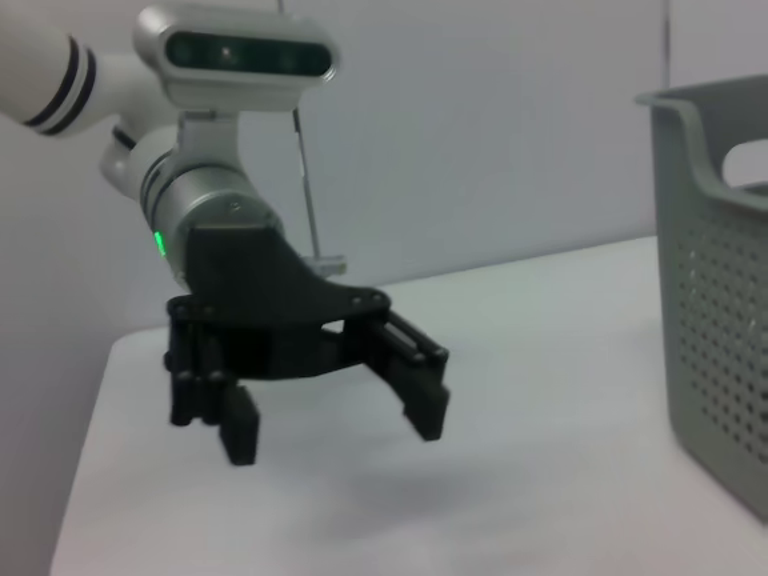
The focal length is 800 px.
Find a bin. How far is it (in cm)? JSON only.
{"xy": [715, 282], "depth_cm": 39.4}
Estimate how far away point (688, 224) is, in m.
0.41
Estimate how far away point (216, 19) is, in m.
0.40
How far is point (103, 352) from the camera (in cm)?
84.0
